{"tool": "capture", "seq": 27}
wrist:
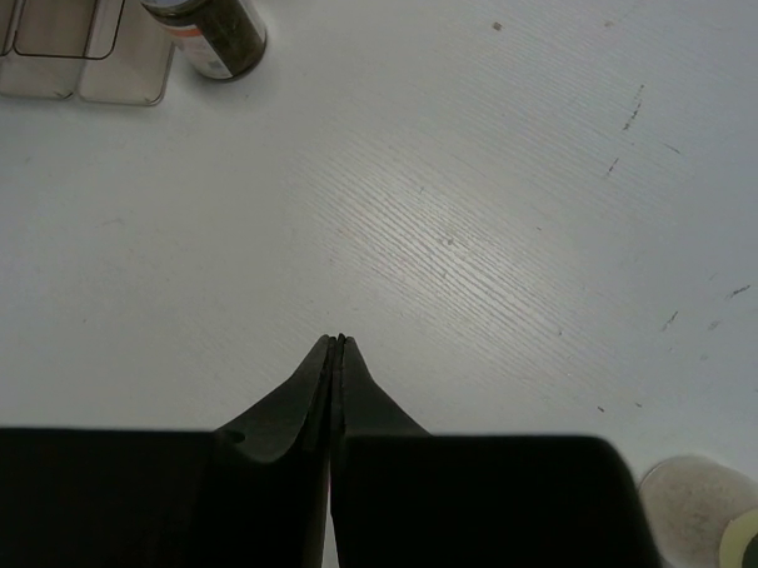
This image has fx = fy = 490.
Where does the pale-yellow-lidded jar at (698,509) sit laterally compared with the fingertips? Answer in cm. right 19.5
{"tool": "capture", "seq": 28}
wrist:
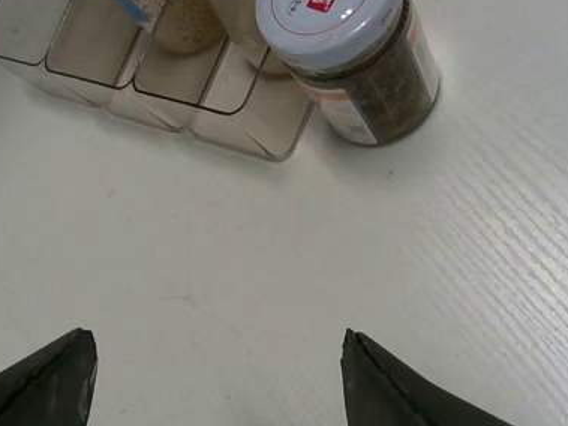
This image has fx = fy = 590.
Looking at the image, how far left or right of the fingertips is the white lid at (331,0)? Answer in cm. right 4.1
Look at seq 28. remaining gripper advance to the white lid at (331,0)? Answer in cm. 15.2
